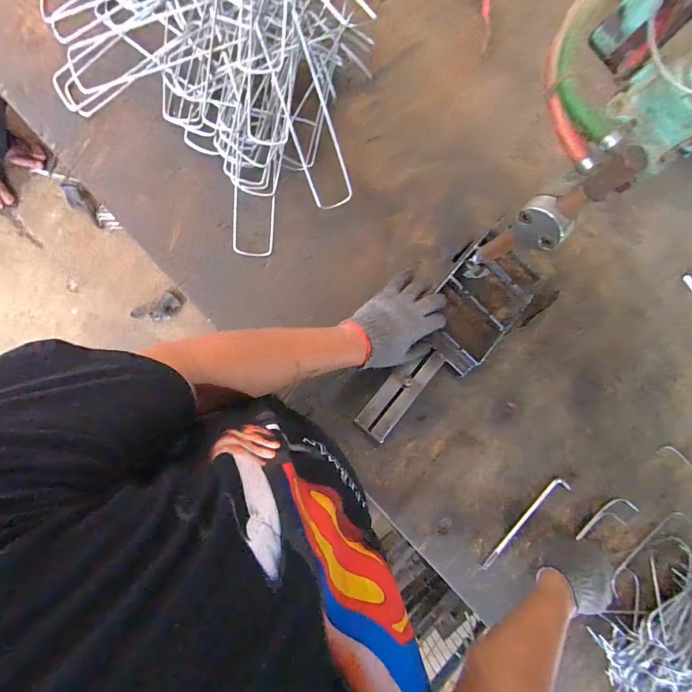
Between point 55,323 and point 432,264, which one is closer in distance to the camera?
point 432,264

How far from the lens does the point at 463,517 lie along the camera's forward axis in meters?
0.581

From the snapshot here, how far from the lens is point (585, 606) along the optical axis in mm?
554

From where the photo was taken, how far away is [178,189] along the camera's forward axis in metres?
0.552

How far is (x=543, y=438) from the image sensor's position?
0.624 m

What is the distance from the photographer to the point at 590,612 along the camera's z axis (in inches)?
21.42

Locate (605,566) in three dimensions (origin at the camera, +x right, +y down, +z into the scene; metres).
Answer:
(0.412, 0.352, 0.567)

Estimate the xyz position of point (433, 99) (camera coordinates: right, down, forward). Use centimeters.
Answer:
(14.3, -40.7, 60.7)

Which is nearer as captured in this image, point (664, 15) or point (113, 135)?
point (113, 135)

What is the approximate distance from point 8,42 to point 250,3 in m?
0.360

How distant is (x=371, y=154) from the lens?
23.11 inches

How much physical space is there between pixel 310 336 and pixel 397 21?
1.957ft

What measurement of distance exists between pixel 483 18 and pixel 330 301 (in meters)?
0.553

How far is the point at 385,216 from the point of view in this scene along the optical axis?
1.920 ft

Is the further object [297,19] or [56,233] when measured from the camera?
[56,233]

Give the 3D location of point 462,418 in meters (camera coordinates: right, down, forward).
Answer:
(0.185, 0.117, 0.569)

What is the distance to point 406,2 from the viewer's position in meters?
0.632

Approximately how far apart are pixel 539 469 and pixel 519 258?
0.371m

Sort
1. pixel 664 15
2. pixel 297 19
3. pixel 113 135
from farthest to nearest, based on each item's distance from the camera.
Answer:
pixel 664 15, pixel 113 135, pixel 297 19

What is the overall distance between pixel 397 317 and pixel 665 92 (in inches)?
14.07

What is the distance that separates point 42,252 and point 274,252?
136.1 cm

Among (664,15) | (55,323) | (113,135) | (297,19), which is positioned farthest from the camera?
(55,323)

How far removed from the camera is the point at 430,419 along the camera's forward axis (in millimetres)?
559
